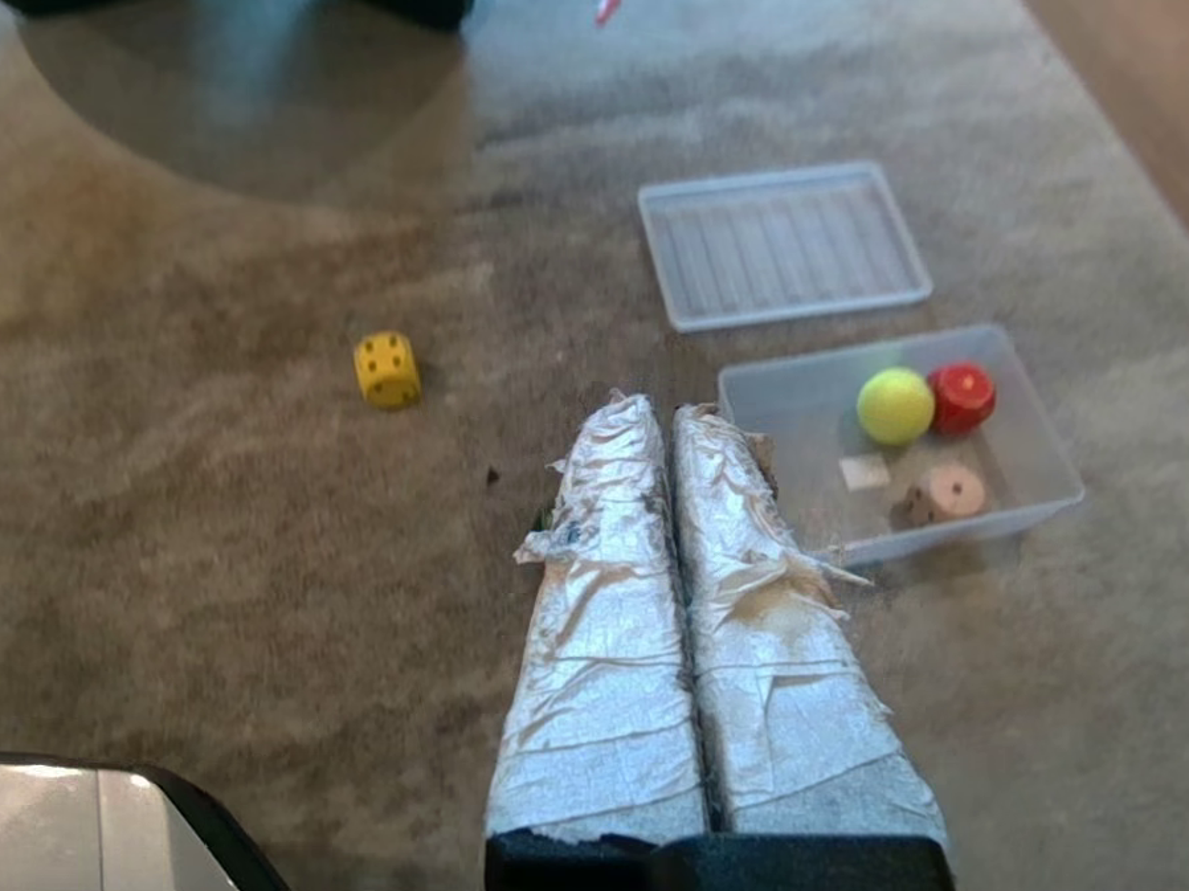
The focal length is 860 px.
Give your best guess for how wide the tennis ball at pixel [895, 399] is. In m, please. roughly 0.064 m
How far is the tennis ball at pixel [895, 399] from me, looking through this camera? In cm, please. roughly 74.4 cm
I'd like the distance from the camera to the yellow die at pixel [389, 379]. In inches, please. roughly 29.9 in
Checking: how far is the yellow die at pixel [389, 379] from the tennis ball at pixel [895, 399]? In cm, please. roughly 44.4 cm
